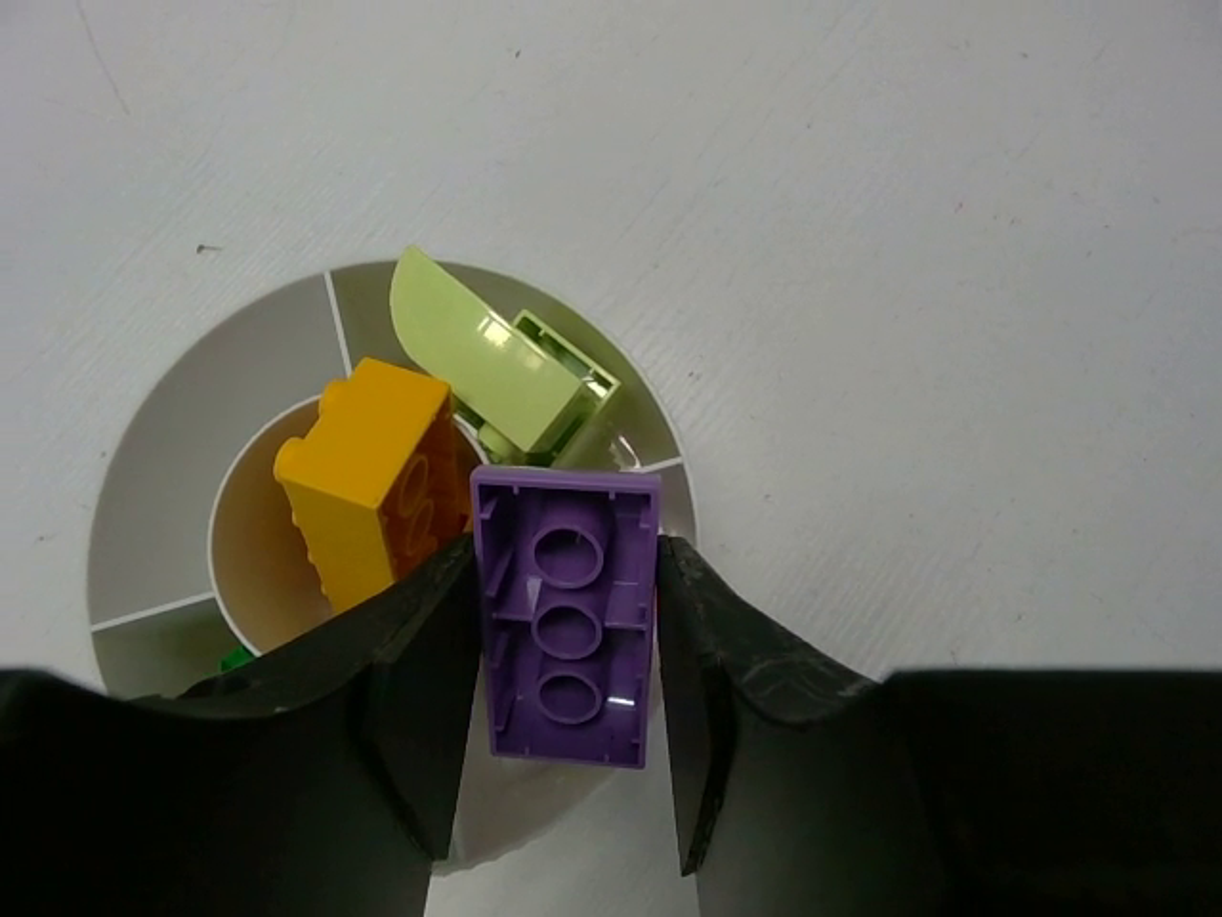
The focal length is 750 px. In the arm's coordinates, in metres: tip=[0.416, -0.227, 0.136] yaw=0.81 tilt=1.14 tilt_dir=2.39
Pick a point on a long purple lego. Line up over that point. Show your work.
Long purple lego: at (566, 539)
Going straight down, the gripper lands at: (569, 550)
Error right in the image ≈ 0.000 m
Error up in the image ≈ 0.000 m
Image right, in the arm's axes = (cos(yaw), sin(yaw)) = (cos(0.81), sin(0.81)) = (0.689, 0.724)
Image up, in the arm's axes = (-sin(yaw), cos(yaw)) = (-0.724, 0.689)
Move = error right · image right + error up · image up = 0.000 · (0.689, 0.724) + 0.000 · (-0.724, 0.689) = (0.000, 0.000) m
Target = tip + move = (0.416, -0.227) + (0.000, 0.000) = (0.416, -0.227) m
Distance to move = √(0.000² + 0.000²) = 0.000 m
Lined up to begin with (within 0.02 m)? 0.000 < 0.02, so yes
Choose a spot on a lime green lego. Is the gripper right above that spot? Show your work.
Lime green lego: at (527, 386)
Going straight down, the gripper lands at: (569, 550)
Error right in the image ≈ -0.010 m
Error up in the image ≈ 0.033 m
Image right, in the arm's axes = (cos(yaw), sin(yaw)) = (cos(0.81), sin(0.81)) = (0.689, 0.724)
Image up, in the arm's axes = (-sin(yaw), cos(yaw)) = (-0.724, 0.689)
Move = error right · image right + error up · image up = -0.010 · (0.689, 0.724) + 0.033 · (-0.724, 0.689) = (-0.031, 0.015) m
Target = tip + move = (0.416, -0.227) + (-0.031, 0.015) = (0.385, -0.212) m
Distance to move = √((-0.031)² + 0.015²) = 0.034 m
Lined up (within 0.02 m)? 0.034 ≥ 0.02, so no
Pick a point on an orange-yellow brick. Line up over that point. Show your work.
Orange-yellow brick: at (371, 478)
Going straight down, the gripper lands at: (569, 550)
Error right in the image ≈ -0.034 m
Error up in the image ≈ 0.009 m
Image right, in the arm's axes = (cos(yaw), sin(yaw)) = (cos(0.81), sin(0.81)) = (0.689, 0.724)
Image up, in the arm's axes = (-sin(yaw), cos(yaw)) = (-0.724, 0.689)
Move = error right · image right + error up · image up = -0.034 · (0.689, 0.724) + 0.009 · (-0.724, 0.689) = (-0.030, -0.018) m
Target = tip + move = (0.416, -0.227) + (-0.030, -0.018) = (0.386, -0.245) m
Distance to move = √((-0.030)² + (-0.018)²) = 0.035 m
Lined up to begin with (within 0.02 m)? 0.035 ≥ 0.02, so no
